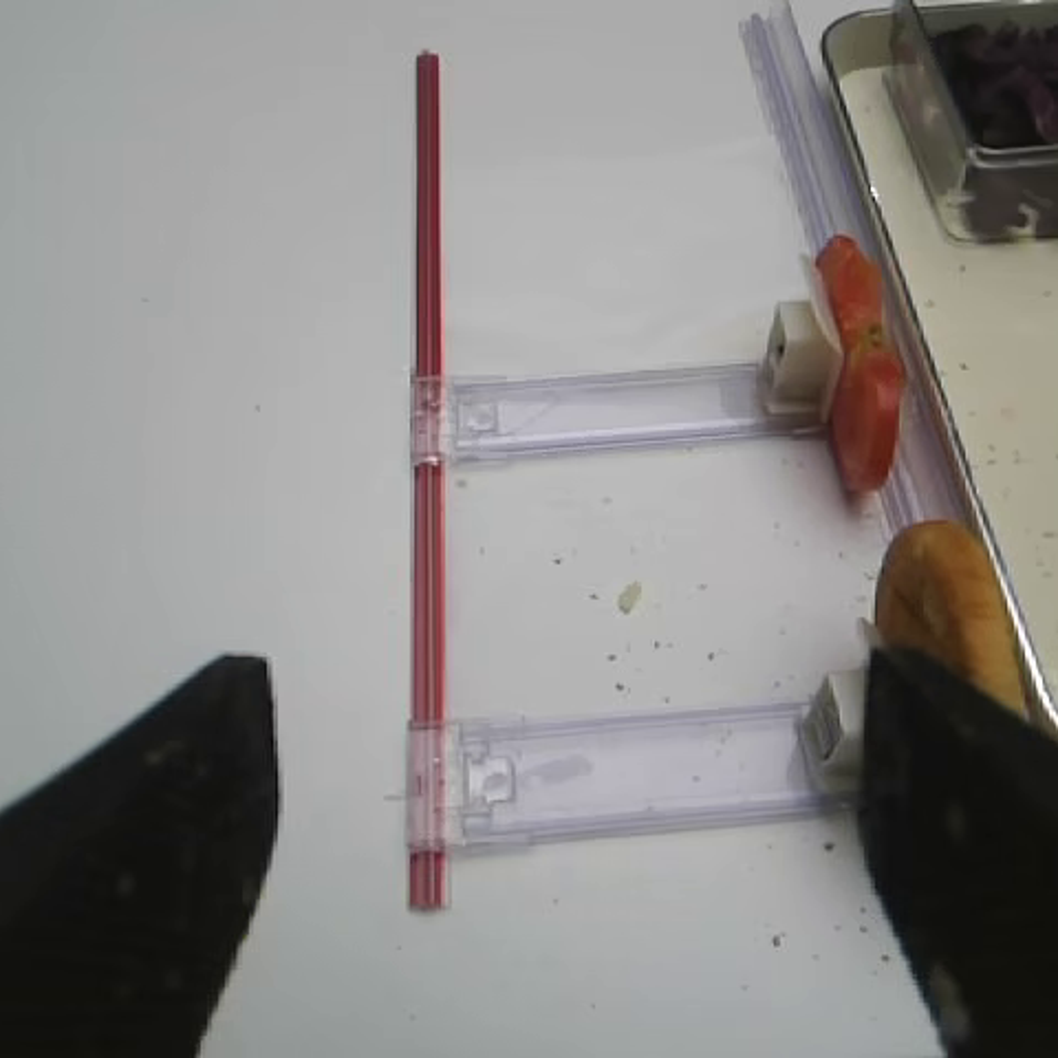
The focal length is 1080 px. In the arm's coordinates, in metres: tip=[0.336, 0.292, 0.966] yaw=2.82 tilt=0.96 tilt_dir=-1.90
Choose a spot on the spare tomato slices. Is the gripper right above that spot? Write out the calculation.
Spare tomato slices: pixel (858, 375)
Spot straight below the gripper: (559, 1009)
Offset right in the image ≈ 0.101 m
Offset up in the image ≈ 0.181 m
Image right, in the arm's axes = (cos(yaw), sin(yaw)) = (cos(2.82), sin(2.82)) = (-0.949, 0.316)
Image up, in the arm's axes = (-sin(yaw), cos(yaw)) = (-0.316, -0.949)
Move = offset right × image right + offset up × image up = 0.101 × (-0.949, 0.316) + 0.181 × (-0.316, -0.949) = (-0.153, -0.140) m
Target = tip + move = (0.336, 0.292) + (-0.153, -0.140) = (0.183, 0.152) m
Distance to move = √((-0.153)² + (-0.140)²) = 0.207 m
Lined up (within 0.02 m)? 0.207 ≥ 0.02, so no
